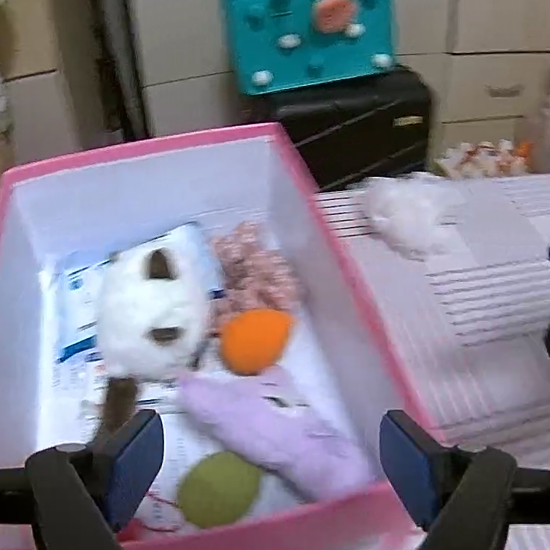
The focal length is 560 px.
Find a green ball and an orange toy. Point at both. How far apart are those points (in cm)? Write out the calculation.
Green ball: at (219, 488), depth ≈ 27.3 cm
Orange toy: at (255, 339), depth ≈ 34.4 cm
Gap across the image ≈ 7.4 cm
Depth gap = 34.4 − 27.3 = 7.1 cm
Straight-line distance = √(gap across the image² + depth gap²) = √(7.4² + 7.1²) = 10.3 cm
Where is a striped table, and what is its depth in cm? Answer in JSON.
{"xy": [521, 393], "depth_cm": 35.0}
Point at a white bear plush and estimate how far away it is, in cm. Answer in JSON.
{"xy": [148, 308], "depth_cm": 30.2}
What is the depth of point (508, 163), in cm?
128.8
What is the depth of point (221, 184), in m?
0.417
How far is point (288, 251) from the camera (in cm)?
40.6
